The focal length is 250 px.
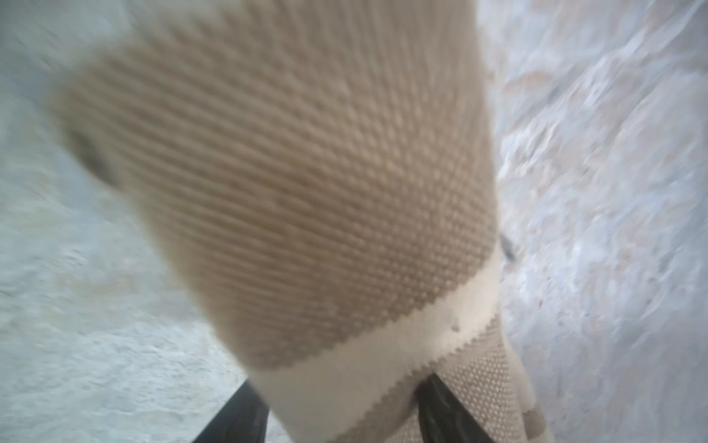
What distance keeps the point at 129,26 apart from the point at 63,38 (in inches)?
0.77

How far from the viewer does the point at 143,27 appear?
3.26 inches

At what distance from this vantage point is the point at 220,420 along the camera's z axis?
0.065 meters

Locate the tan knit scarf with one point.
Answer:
[306,192]

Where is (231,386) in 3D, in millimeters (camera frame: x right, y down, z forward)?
(-54, 69, 117)

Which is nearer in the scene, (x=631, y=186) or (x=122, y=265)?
(x=122, y=265)

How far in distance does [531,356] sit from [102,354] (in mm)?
236

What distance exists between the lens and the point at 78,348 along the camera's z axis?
0.320ft

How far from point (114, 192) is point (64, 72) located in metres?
0.037

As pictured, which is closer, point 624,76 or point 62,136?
point 62,136

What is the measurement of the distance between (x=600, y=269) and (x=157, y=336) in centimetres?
25.9

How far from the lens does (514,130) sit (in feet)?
0.420

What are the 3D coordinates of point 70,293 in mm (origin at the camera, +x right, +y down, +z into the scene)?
(-104, 22, 93)

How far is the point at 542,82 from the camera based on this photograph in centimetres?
12.6

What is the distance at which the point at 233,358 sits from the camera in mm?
114

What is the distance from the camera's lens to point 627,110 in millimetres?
144

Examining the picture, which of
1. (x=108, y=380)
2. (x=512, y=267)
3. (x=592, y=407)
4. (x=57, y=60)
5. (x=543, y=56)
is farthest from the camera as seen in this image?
(x=592, y=407)

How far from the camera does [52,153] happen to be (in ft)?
0.275
